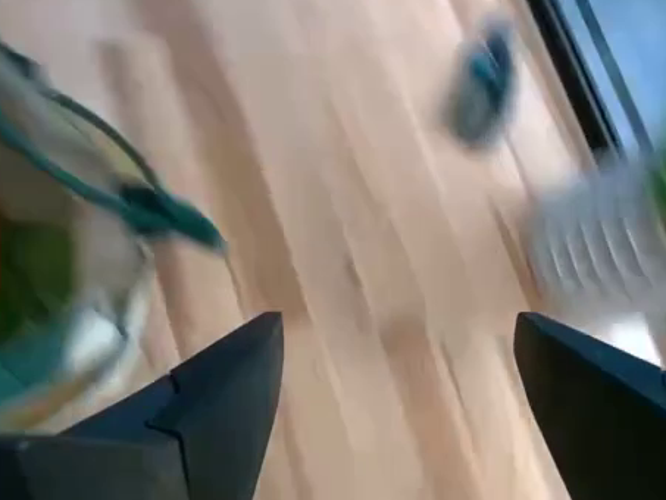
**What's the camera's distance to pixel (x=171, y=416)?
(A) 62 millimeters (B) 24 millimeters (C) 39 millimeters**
(A)

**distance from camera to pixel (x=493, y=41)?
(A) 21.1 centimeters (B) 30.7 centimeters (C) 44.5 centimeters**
(C)

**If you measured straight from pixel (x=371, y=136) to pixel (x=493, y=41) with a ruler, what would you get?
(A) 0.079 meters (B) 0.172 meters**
(B)

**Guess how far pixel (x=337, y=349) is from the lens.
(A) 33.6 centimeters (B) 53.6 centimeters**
(A)

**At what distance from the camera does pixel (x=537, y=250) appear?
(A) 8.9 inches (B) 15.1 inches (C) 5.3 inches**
(B)

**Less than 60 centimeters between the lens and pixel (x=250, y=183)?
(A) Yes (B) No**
(A)

